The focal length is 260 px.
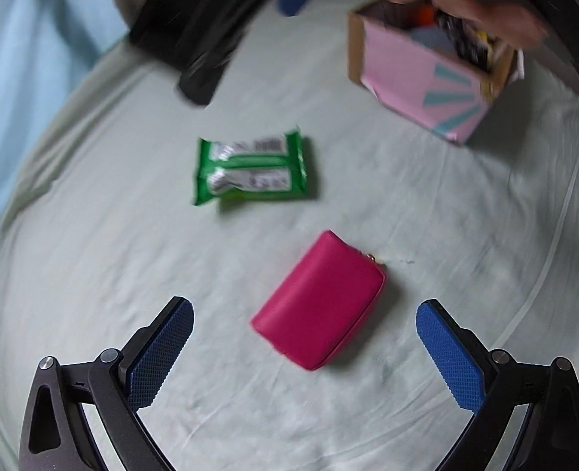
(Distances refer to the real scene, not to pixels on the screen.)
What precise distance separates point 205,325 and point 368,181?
204 millimetres

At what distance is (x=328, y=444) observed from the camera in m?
0.18

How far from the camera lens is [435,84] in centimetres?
19.5

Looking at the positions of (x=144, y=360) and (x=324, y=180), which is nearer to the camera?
(x=144, y=360)

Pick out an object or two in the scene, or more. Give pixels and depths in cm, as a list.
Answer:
- pink zip pouch (321, 301): 18.7 cm
- green wipes packet (250, 166): 23.5 cm
- pink cardboard box (426, 77): 19.6 cm

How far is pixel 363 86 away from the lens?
0.28 meters

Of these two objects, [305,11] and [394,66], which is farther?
[305,11]

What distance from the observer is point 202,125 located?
29.2 cm

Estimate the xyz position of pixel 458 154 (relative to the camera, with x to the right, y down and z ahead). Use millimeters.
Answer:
(183, -88, 236)

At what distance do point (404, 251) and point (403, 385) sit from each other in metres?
0.12

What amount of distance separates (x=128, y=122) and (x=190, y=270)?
10.41 inches

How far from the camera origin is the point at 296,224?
24.1 cm

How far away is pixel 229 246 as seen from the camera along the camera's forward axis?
0.797 feet

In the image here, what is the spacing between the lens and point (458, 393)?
64 millimetres

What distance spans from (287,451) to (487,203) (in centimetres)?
30.8

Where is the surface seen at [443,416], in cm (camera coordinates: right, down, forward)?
(13.4, 16.4, 16.4)

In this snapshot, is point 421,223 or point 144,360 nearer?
point 144,360

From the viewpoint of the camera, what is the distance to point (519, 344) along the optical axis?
166 mm
